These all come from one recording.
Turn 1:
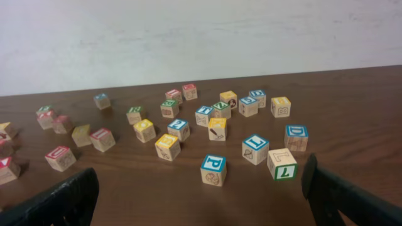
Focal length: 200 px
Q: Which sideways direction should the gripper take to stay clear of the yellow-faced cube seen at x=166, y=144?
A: right
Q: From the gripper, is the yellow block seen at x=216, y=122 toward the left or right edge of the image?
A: right
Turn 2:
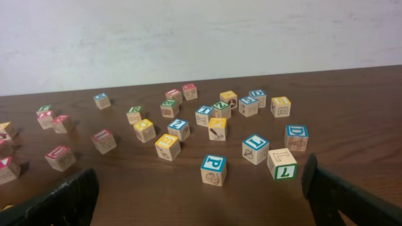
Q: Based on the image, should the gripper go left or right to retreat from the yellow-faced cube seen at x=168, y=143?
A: right
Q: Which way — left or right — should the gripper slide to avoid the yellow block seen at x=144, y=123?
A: right
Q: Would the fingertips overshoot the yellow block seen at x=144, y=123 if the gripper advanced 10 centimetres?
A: no
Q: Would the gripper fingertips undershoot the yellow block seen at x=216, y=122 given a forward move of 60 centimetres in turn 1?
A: no
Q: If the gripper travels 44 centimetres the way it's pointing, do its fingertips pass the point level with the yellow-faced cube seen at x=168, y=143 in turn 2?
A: yes
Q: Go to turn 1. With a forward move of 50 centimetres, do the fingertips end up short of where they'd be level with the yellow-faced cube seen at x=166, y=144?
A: no
